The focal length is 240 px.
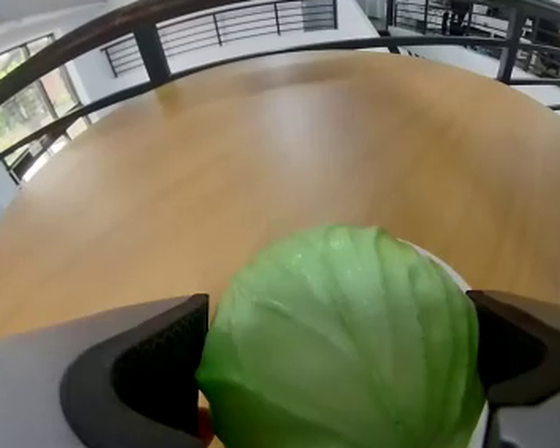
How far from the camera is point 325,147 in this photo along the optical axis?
237 millimetres

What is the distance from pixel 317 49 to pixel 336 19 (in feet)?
18.741

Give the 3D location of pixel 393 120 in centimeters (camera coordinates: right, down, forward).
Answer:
(13.5, -12.4, 24.7)

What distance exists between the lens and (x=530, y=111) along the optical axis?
0.204 metres

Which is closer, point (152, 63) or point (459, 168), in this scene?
point (459, 168)

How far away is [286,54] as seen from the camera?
1.789ft

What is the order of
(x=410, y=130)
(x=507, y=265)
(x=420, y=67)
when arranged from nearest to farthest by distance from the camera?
(x=507, y=265) < (x=410, y=130) < (x=420, y=67)

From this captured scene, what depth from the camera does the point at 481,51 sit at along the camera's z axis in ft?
7.748

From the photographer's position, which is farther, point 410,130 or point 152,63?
point 152,63

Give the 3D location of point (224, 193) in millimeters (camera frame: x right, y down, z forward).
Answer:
(-51, -27, 222)

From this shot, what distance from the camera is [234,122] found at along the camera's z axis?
0.315 metres

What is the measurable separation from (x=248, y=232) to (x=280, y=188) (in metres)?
0.051

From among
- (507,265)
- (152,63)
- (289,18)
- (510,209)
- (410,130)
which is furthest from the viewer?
(289,18)

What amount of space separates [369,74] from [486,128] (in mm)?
242

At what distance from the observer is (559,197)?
0.124 m

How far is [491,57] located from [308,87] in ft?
14.641

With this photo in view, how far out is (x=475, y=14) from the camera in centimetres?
206.5

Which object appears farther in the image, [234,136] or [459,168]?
[234,136]

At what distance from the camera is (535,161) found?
154 mm

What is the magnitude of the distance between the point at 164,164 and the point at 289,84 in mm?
255

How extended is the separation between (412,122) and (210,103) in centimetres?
33.1

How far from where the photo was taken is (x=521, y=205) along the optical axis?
134 mm

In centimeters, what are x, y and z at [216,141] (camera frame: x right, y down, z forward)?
(-8.1, -10.0, 28.8)
